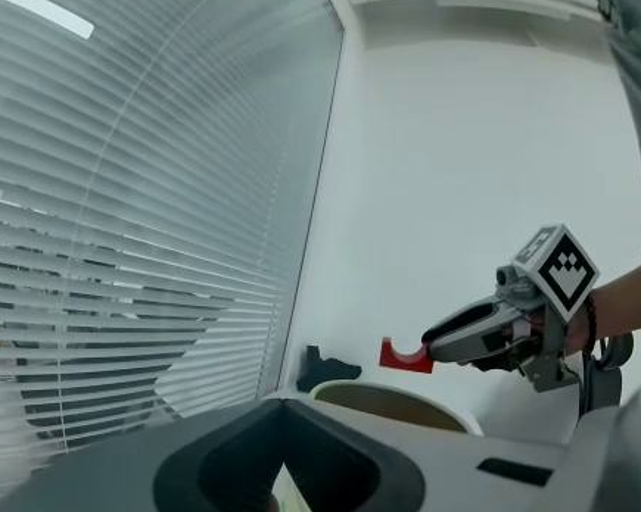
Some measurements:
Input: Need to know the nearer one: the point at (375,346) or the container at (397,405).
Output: the container at (397,405)
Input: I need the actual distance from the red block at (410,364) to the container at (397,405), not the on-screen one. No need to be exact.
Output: 86 millimeters
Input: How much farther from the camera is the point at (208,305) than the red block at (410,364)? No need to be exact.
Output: 176 millimeters
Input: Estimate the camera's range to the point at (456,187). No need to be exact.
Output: 843 millimeters
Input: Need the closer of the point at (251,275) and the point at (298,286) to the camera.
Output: the point at (251,275)
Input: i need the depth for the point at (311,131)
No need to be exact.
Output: 719 millimeters
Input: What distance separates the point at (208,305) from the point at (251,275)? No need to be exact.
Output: 136 millimeters
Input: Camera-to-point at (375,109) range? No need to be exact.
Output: 1031 millimeters
